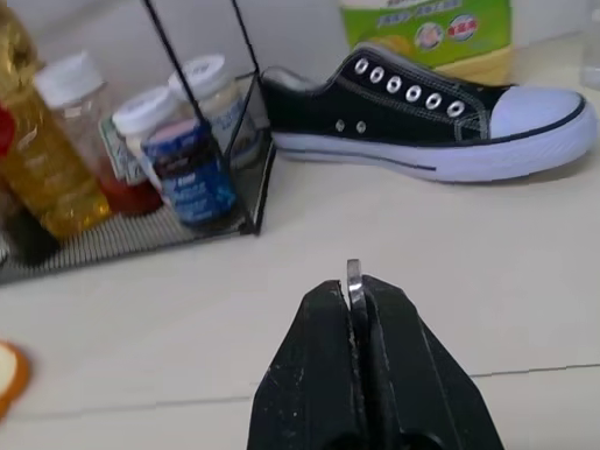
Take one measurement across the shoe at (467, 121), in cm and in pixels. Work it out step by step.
Physical size ~ 27.4 cm
Opposite edges: (262, 90), (594, 141)
Size in the image = sqrt((594 - 262)**2 + (141 - 90)**2) = 336 px
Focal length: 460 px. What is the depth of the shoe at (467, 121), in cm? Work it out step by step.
Distance = focal length * physical size / size in the image = 460 * 27.4 / 336 = 37.5 cm
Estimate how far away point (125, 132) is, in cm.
38.8
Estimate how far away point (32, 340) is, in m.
0.359
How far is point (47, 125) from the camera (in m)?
0.410
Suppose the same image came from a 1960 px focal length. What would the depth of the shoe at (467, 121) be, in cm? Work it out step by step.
Distance = focal length * physical size / size in the image = 1960 * 27.4 / 336 = 159.8 cm
